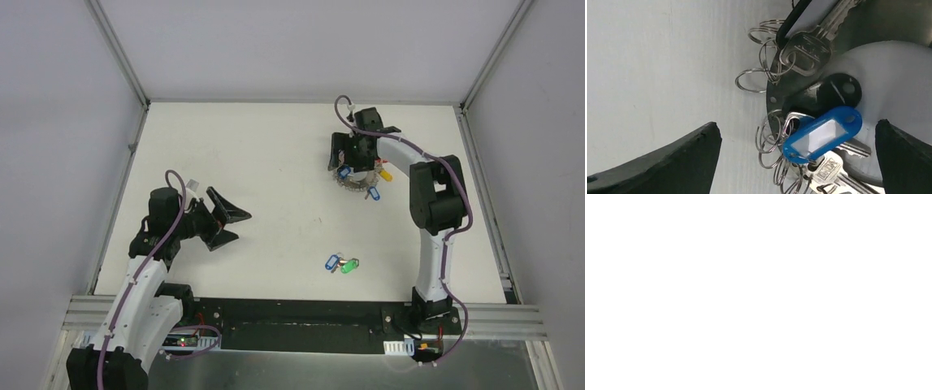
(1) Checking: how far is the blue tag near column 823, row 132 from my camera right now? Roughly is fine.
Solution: Approximately 150mm.
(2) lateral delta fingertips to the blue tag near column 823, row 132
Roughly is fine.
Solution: Right by 14mm.
